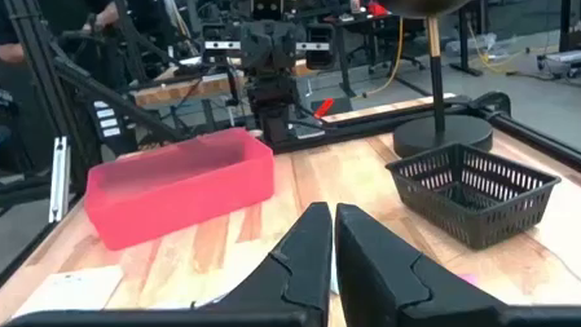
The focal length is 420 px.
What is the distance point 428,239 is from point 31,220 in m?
2.924

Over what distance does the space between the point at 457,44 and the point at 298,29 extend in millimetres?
4857

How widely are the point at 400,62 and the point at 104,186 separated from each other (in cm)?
465.7

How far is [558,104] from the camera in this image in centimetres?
312.6

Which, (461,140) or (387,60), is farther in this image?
(387,60)

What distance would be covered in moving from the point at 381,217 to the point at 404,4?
290mm

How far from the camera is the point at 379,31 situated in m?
4.680

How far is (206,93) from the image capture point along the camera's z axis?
1710 mm

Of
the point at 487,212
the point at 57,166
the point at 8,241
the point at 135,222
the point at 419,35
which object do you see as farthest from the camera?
the point at 419,35

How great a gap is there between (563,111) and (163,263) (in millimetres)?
3289

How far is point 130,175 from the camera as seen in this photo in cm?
69.3

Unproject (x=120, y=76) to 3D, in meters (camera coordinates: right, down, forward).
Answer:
(-0.739, -0.380, 1.848)

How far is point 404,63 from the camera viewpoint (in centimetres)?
487.8

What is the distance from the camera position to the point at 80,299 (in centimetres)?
43.4

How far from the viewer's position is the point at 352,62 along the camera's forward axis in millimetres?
5003

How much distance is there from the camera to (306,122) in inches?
31.27

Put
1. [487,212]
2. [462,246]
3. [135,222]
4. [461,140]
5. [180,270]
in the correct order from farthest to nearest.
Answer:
[461,140] > [135,222] > [180,270] > [462,246] > [487,212]

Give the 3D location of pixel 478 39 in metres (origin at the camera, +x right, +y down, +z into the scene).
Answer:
(2.218, -1.467, 4.894)

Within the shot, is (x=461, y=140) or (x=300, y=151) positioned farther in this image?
(x=300, y=151)

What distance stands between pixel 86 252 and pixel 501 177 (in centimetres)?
51.9

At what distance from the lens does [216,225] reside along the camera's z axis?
1.847 feet

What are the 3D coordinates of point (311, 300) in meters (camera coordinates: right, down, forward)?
(0.003, 0.019, 0.060)

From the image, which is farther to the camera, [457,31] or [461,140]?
[457,31]
